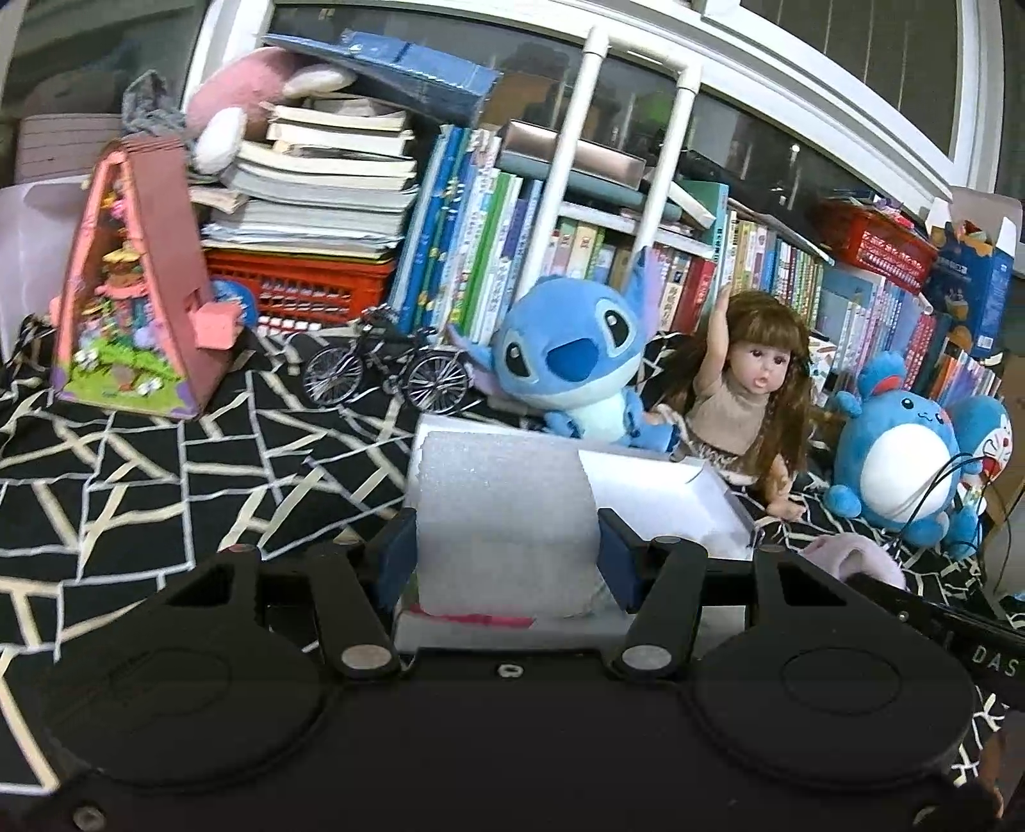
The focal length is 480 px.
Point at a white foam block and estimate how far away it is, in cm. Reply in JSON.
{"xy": [507, 518], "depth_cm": 13.7}
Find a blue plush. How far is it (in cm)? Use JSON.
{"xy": [567, 347], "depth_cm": 40.6}
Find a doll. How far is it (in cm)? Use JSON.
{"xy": [738, 394], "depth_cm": 47.9}
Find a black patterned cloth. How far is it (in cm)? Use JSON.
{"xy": [112, 504], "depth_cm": 24.0}
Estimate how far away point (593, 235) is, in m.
0.507
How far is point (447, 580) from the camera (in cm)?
13.7
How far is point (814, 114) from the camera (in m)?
0.568
